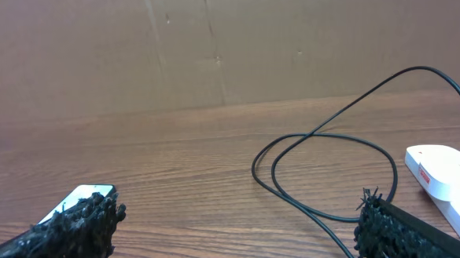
The side offset from the fingertips to the white adapter block works out to 0.219 m right.
In the photo, the phone @ (82, 192) is found to the left of the gripper.
